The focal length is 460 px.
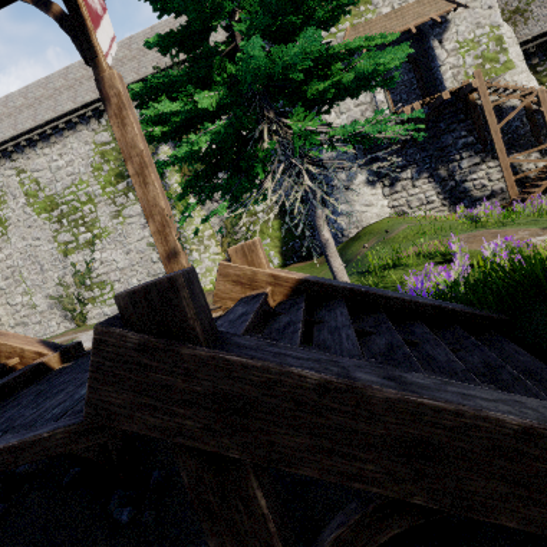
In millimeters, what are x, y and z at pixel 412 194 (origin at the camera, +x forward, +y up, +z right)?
(24903, 4130, 7232)

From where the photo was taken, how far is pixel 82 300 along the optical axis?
30.5 metres

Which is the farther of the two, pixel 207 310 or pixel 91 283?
pixel 91 283

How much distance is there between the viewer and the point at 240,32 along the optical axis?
8293 millimetres

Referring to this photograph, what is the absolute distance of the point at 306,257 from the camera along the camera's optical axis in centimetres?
2883

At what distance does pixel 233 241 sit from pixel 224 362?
2684 centimetres

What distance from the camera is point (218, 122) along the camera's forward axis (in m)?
7.87

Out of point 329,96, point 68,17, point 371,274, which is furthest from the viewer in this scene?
point 371,274

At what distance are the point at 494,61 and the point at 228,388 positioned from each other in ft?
87.5

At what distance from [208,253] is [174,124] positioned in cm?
2007

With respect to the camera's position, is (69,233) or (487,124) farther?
(69,233)

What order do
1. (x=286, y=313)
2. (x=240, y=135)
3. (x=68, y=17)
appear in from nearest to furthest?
(x=286, y=313) < (x=68, y=17) < (x=240, y=135)

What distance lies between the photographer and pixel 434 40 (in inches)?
935

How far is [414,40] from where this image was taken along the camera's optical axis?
973 inches

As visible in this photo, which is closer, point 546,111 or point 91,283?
point 546,111

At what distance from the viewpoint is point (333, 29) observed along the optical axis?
24.2 metres

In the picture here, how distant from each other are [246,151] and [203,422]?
7.79 metres

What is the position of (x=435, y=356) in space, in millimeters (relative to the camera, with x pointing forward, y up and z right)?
(3801, -677, 1291)

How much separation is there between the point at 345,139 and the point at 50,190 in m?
26.9

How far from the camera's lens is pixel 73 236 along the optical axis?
29956 millimetres

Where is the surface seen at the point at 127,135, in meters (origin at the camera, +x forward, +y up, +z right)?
(6.44, 1.96, -2.11)

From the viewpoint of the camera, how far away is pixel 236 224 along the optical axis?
94.0 feet

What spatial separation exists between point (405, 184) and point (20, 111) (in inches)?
954
